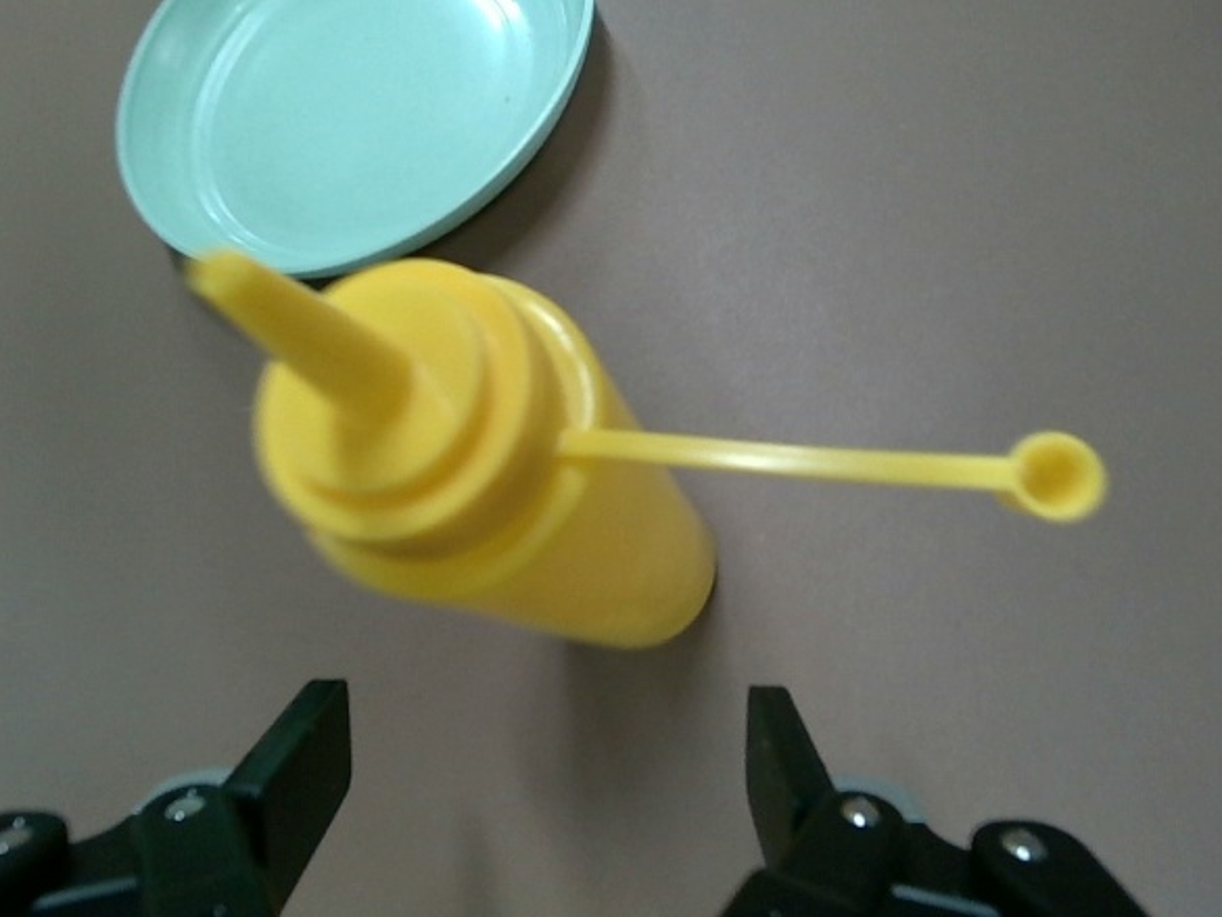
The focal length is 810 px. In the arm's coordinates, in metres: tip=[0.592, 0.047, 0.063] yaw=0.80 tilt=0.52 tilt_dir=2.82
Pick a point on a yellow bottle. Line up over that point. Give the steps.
Yellow bottle: pixel (423, 393)
Where the gripper would land: (625, 711)
Error right in the image ≈ 0.010 m (measured parallel to the ground, though from here the point appears left of the landing spot)
Error up in the image ≈ 0.037 m
Image right, in the arm's axes = (cos(yaw), sin(yaw)) = (cos(0.80), sin(0.80)) = (0.697, 0.717)
Image up, in the arm's axes = (-sin(yaw), cos(yaw)) = (-0.717, 0.697)
Move = error right × image right + error up × image up = 0.010 × (0.697, 0.717) + 0.037 × (-0.717, 0.697) = (-0.020, 0.033) m
New position = tip + move = (0.592, 0.047) + (-0.020, 0.033) = (0.572, 0.080) m
Distance to move = √((-0.020)² + 0.033²) = 0.039 m
Lined up before the move (within 0.02 m)? 0.039 ≥ 0.02, so no
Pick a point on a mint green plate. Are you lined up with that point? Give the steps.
Mint green plate: pixel (343, 80)
Where the gripper would land: (625, 711)
Error right in the image ≈ -0.111 m
Error up in the image ≈ 0.245 m
Image right, in the arm's axes = (cos(yaw), sin(yaw)) = (cos(0.80), sin(0.80)) = (0.697, 0.717)
Image up, in the arm's axes = (-sin(yaw), cos(yaw)) = (-0.717, 0.697)
Move = error right × image right + error up × image up = -0.111 × (0.697, 0.717) + 0.245 × (-0.717, 0.697) = (-0.253, 0.091) m
New position = tip + move = (0.592, 0.047) + (-0.253, 0.091) = (0.339, 0.138) m
Distance to move = √((-0.253)² + 0.091²) = 0.269 m
Lined up (within 0.02 m)? 0.269 ≥ 0.02, so no
